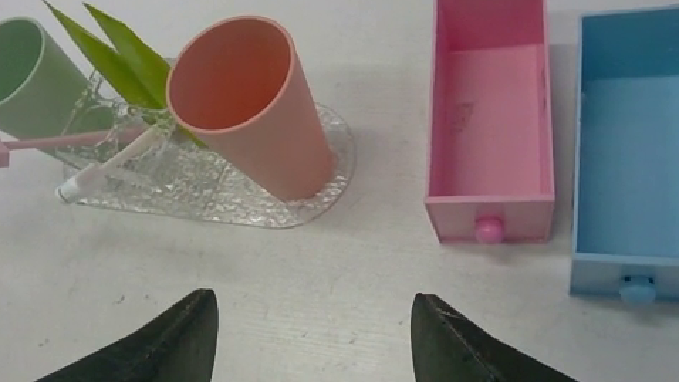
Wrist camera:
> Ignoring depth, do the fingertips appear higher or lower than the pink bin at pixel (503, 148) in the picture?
lower
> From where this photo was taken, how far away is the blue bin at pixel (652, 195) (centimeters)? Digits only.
36.5
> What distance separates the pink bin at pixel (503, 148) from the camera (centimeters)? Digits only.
40.9
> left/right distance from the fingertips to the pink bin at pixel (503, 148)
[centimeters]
13.6 right
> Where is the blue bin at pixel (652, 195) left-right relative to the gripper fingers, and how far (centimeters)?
22.0 right
